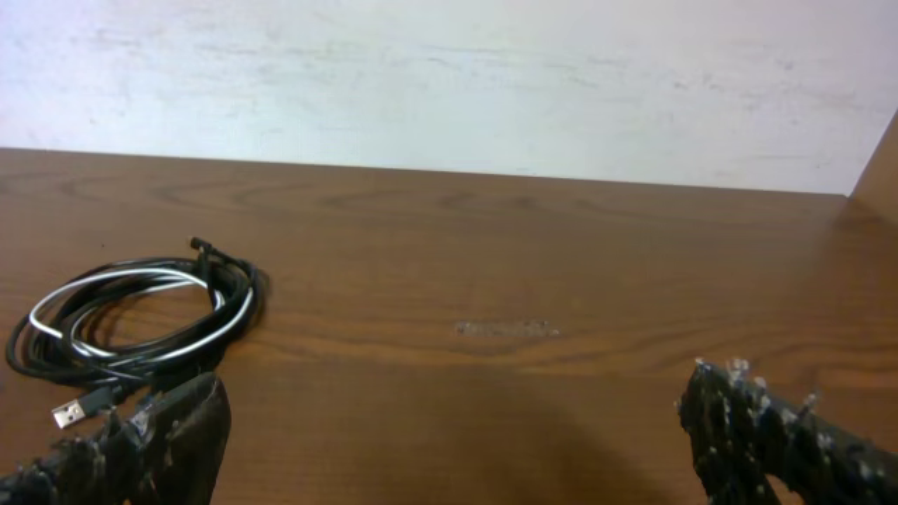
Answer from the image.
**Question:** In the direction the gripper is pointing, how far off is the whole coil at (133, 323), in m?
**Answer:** 0.216 m.

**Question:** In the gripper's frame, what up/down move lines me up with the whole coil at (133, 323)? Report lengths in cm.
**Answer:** Down 12.2 cm.

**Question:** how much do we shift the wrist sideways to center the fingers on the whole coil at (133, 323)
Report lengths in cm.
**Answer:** Left 23.8 cm.

